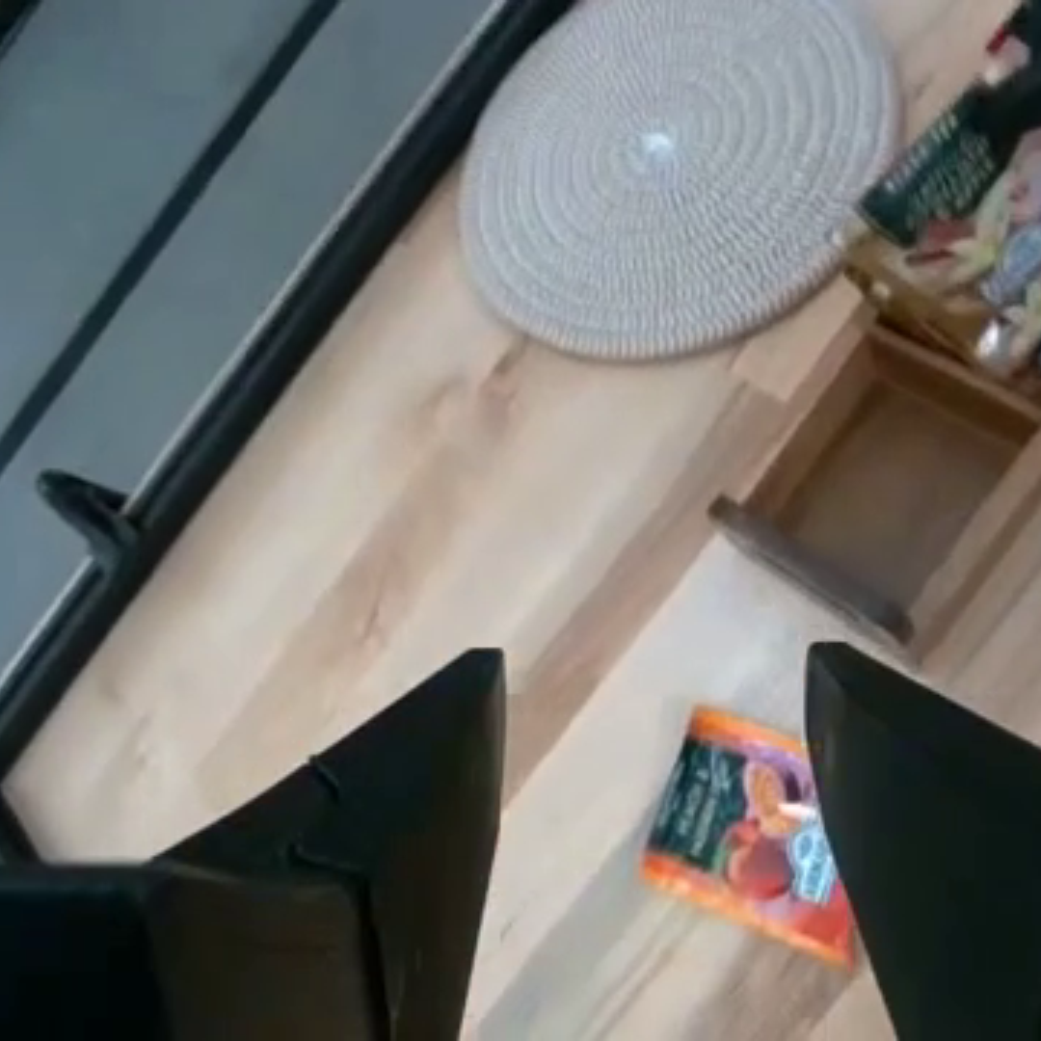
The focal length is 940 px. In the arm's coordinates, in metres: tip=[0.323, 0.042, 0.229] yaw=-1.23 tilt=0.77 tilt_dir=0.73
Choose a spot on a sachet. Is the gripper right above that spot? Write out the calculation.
Sachet: pixel (990, 235)
Spot straight below the gripper: (845, 812)
Offset right in the image ≈ 0.064 m
Offset up in the image ≈ 0.161 m
Image right, in the arm's axes = (cos(yaw), sin(yaw)) = (cos(-1.23), sin(-1.23)) = (0.334, -0.942)
Image up, in the arm's axes = (-sin(yaw), cos(yaw)) = (0.942, 0.334)
Move = offset right × image right + offset up × image up = 0.064 × (0.334, -0.942) + 0.161 × (0.942, 0.334) = (0.173, -0.007) m
Goal = tip + move = (0.323, 0.042) + (0.173, -0.007) = (0.496, 0.035) m
Length of the move = √(0.173² + (-0.007)²) = 0.173 m
Lined up (within 0.02 m)? 0.173 ≥ 0.02, so no
